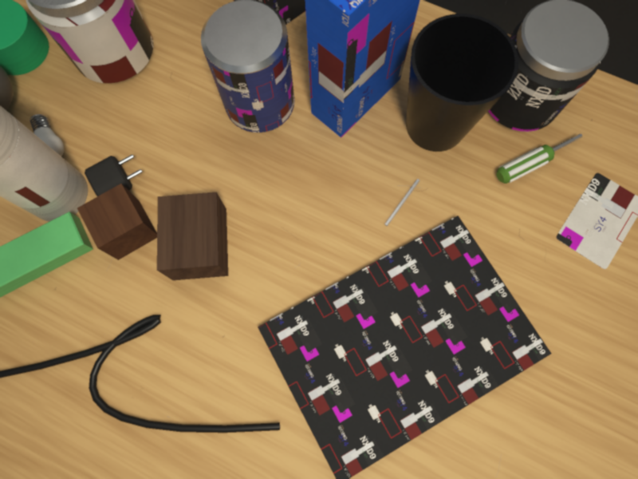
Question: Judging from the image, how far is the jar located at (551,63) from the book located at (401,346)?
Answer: 27.3cm

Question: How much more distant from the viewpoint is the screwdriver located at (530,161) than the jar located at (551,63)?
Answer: 6.7cm

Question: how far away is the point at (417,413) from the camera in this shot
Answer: 41.5cm

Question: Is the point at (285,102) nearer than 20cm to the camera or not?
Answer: No

